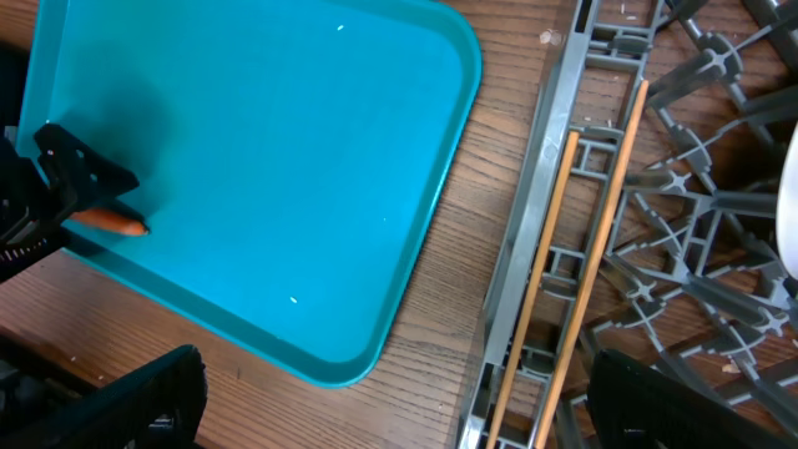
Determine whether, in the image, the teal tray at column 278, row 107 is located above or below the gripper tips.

above

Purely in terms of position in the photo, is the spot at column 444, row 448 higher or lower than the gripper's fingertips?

lower

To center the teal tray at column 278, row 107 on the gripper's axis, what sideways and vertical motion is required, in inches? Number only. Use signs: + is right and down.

(-4, -1)

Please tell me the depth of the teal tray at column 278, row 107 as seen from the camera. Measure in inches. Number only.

13

